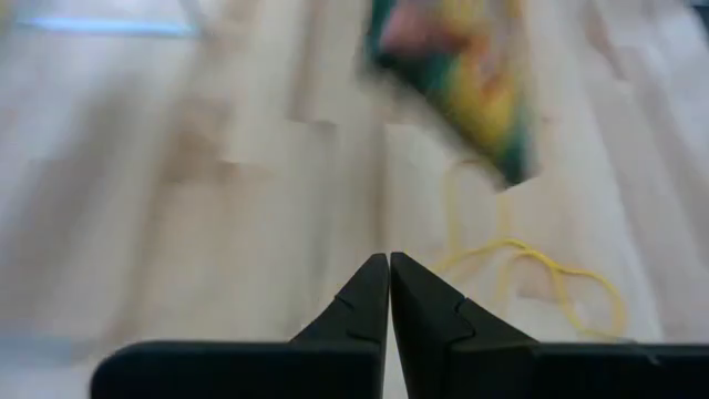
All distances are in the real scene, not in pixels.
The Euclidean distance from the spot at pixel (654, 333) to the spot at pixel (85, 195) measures 405 millimetres.
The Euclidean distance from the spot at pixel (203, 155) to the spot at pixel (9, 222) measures 143 millimetres.
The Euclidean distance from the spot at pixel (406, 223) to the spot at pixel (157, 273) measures 174 millimetres.
